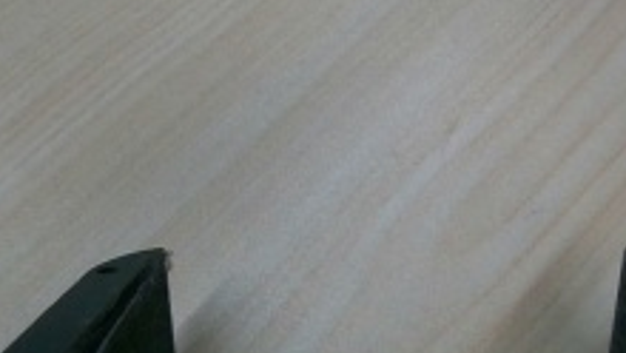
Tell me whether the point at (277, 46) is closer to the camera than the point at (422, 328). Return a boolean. False
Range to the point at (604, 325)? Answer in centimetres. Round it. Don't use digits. Ten centimetres.
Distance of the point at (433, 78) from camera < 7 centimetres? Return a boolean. False
